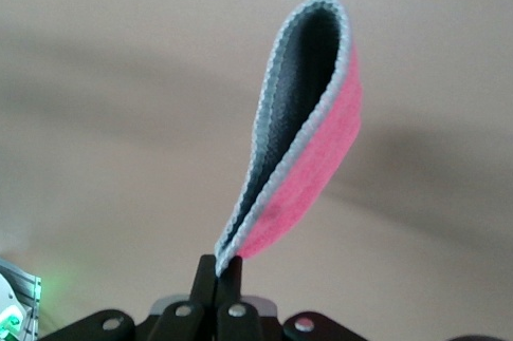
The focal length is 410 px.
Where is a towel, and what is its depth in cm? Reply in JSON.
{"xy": [307, 140], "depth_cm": 16.3}
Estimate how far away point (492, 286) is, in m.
0.497
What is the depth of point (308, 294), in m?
0.580
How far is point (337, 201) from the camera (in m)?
0.538
